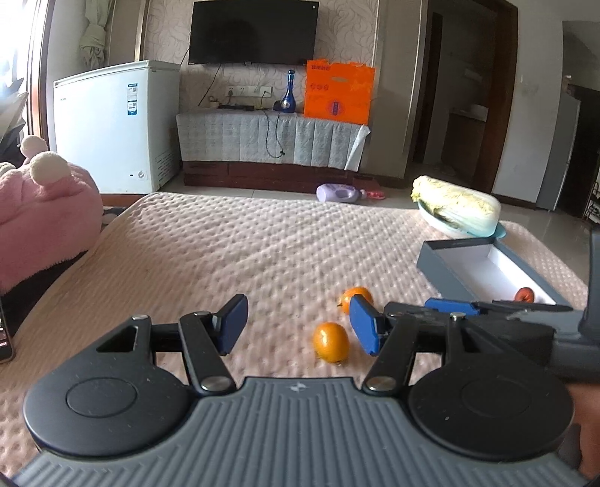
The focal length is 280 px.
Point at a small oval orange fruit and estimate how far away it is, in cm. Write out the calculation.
Location: (330, 337)
Edge pixels: (312, 342), (349, 342)
Size in the image = 349 - 312 = 37 px
Real size: about 3.3 cm
Depth = focal length * real size / size in the image = 280 * 3.3 / 37 = 25.0 cm
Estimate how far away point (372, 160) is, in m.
2.149
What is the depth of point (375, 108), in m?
1.938
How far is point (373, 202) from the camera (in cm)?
192.4
